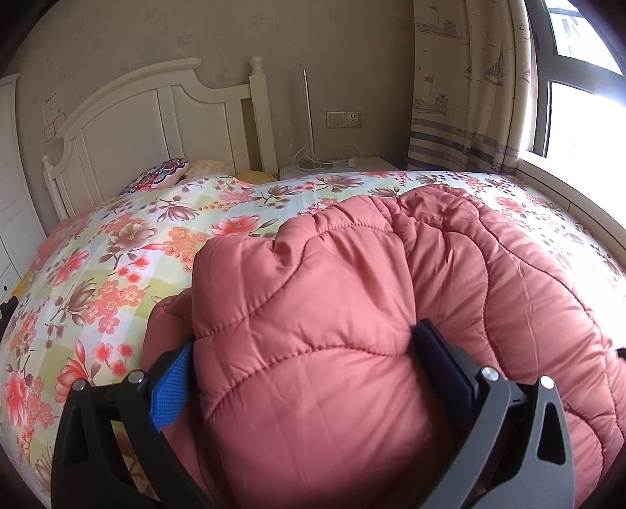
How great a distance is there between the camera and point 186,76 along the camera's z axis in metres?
0.730

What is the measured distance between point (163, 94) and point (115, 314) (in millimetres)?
1093

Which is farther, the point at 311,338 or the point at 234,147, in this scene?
the point at 234,147

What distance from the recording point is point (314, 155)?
104.8cm

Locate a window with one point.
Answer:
(583,118)

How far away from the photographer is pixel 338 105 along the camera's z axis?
94.2 centimetres

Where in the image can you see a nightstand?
(337, 166)

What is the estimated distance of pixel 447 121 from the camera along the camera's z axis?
28.29 inches

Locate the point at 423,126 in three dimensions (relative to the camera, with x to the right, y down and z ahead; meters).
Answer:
(0.451, -0.534, 0.792)

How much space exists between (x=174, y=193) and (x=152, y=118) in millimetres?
848

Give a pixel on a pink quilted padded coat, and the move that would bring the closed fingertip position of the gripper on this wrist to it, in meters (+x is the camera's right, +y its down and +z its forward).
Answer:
(352, 274), offset (0.021, -0.027, -0.009)

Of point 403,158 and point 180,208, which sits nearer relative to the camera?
point 180,208

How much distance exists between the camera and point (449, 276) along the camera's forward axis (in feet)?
0.421

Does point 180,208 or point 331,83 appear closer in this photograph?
point 180,208

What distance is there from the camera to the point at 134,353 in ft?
0.506

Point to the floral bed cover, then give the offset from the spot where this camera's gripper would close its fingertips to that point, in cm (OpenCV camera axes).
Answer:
[117,255], offset (-24.1, -4.0, 9.9)

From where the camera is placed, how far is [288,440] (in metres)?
0.070

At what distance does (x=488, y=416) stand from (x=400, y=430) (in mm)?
39

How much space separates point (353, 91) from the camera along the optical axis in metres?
0.903

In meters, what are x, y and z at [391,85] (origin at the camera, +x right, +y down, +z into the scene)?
(0.382, -0.825, 0.891)

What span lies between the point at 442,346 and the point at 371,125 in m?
1.171

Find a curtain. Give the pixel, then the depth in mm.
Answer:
[466, 98], 591 mm

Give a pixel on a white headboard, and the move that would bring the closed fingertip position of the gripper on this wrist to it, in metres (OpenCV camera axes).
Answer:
(157, 118), offset (-0.711, -0.683, 0.672)
